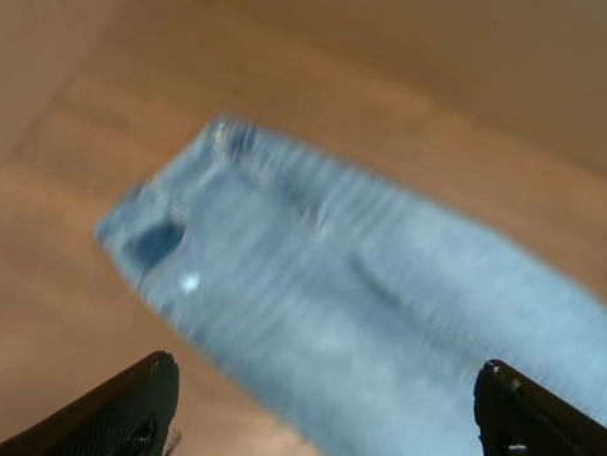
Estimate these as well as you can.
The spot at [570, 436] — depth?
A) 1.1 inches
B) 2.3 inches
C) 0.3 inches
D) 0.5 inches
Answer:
B
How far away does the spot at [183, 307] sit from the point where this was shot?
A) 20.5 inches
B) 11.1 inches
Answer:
A
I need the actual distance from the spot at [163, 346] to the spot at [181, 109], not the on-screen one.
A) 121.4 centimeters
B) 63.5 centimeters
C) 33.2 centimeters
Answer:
C
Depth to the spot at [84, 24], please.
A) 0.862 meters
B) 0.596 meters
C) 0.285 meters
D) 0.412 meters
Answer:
B
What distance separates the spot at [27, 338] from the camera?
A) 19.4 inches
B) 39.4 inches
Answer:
A
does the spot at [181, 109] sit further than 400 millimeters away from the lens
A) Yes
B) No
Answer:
A
